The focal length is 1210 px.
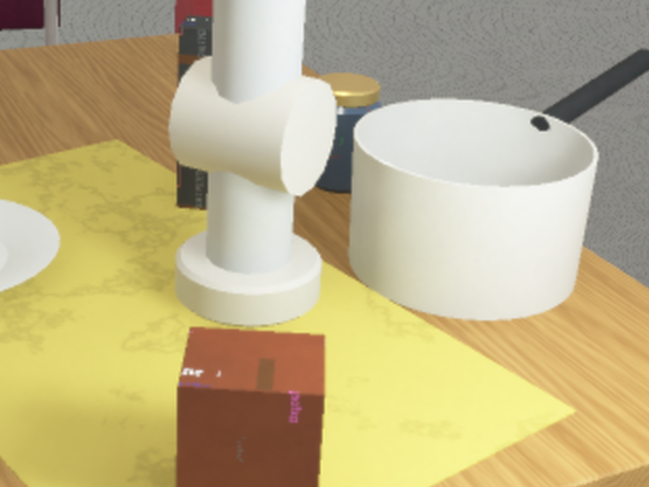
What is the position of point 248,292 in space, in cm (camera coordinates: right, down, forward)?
(-5.8, 3.7, 92.0)

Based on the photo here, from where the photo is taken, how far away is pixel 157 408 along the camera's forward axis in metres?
0.83

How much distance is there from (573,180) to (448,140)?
0.620 feet

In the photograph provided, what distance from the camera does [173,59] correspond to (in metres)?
1.53

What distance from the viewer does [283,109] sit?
2.841ft

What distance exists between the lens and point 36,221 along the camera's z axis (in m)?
1.04

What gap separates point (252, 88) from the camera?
87.3cm

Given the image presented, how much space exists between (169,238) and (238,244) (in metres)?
0.15

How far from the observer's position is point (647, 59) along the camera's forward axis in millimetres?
1157

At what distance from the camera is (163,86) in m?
1.43

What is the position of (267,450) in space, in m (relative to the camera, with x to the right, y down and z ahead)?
(-0.033, 0.118, 0.708)

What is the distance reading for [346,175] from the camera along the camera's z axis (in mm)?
1163
